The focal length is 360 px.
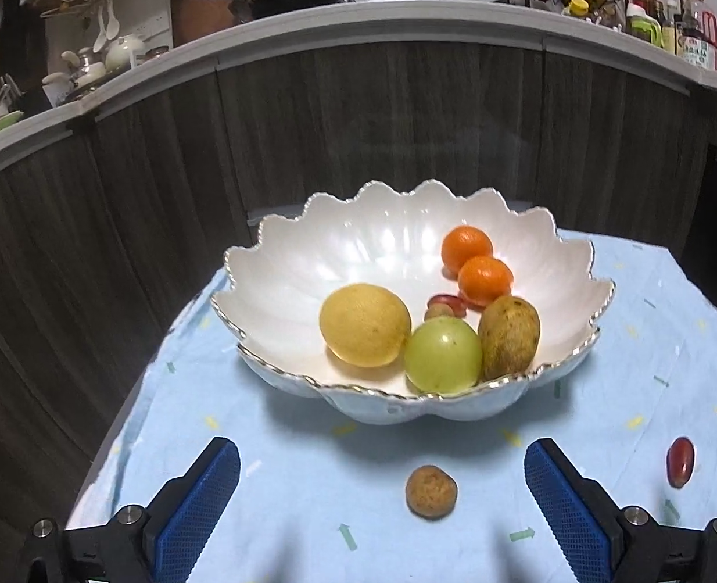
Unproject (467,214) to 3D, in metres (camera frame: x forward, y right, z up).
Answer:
(0.343, 0.108, 0.079)

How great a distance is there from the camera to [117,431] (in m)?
0.70

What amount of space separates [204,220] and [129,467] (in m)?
0.64

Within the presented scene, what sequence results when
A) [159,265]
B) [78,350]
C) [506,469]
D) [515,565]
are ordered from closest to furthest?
[515,565], [506,469], [78,350], [159,265]

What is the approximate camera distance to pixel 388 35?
0.49 metres

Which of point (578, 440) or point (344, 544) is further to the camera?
point (578, 440)

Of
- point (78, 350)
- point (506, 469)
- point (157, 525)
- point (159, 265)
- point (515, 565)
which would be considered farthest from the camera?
point (159, 265)

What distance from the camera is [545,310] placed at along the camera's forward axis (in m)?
0.25

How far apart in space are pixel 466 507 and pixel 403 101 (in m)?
0.60

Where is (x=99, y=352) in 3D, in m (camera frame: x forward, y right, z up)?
(0.684, -0.624, -0.120)

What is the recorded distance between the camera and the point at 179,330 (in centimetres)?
29.2

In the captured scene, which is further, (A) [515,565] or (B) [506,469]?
(B) [506,469]

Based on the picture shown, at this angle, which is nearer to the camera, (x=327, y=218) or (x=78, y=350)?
(x=327, y=218)

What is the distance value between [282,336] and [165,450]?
0.12 m

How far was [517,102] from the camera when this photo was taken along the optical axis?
527 mm

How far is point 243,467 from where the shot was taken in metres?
0.18

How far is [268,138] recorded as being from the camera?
2.036 feet

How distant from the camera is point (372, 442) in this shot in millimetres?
194

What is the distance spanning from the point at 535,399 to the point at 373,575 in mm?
148

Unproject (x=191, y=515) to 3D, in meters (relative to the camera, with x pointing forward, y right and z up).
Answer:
(0.068, -0.042, -0.053)

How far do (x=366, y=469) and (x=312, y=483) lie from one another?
31 millimetres

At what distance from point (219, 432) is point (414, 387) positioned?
0.425ft

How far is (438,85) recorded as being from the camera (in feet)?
1.75
